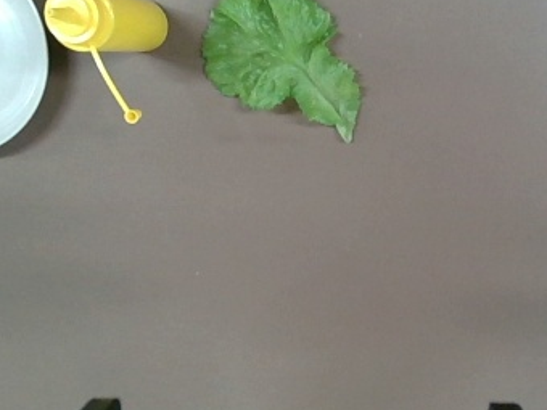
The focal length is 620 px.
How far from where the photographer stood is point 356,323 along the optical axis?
634 mm

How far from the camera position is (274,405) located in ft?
2.196

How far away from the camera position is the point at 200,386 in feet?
2.216

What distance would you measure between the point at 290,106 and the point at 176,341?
27.2 centimetres

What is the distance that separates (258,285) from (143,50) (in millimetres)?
250

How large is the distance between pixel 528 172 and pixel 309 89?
0.733 ft

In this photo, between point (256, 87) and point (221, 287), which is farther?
point (221, 287)

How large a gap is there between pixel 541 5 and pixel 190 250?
1.336 feet

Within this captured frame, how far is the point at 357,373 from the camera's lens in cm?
64.7

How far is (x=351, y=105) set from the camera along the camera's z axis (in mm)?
571

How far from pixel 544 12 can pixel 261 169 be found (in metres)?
0.301

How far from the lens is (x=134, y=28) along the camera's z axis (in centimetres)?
50.2

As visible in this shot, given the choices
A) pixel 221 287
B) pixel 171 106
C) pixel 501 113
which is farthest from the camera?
pixel 221 287

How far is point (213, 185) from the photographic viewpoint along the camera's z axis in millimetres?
619

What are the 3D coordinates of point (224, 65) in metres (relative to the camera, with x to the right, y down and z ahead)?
(-0.044, -0.128, 0.577)

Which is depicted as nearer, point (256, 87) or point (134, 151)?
point (256, 87)

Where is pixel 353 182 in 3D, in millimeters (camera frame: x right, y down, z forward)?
(78, -22, 598)

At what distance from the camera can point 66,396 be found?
699 mm

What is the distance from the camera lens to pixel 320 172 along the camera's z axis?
23.63 inches

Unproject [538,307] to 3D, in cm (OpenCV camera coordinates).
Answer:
(26.7, 10.5, 60.3)

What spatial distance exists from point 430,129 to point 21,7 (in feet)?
1.271

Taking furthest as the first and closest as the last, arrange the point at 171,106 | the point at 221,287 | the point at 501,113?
the point at 221,287 > the point at 171,106 > the point at 501,113

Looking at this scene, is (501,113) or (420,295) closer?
(501,113)
